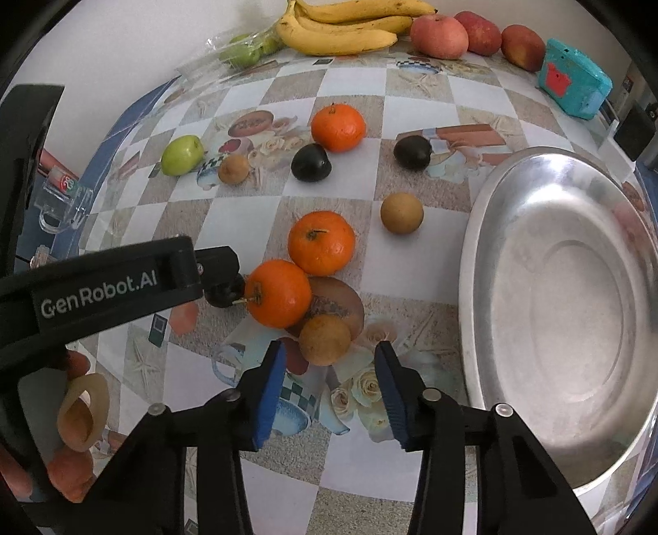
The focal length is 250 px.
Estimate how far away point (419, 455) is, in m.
0.112
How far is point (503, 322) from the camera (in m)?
0.120
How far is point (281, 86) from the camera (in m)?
0.220
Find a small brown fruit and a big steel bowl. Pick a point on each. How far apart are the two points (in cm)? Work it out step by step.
Small brown fruit: pixel (324, 339), depth ≈ 12.2 cm
Big steel bowl: pixel (530, 230), depth ≈ 12.8 cm
Gap in the image plane ≈ 15.3 cm
Depth gap = 12.8 - 12.2 = 0.6 cm
Distance = sqrt(gap in the image plane^2 + depth gap^2) = sqrt(15.3^2 + 0.6^2) = 15.3 cm
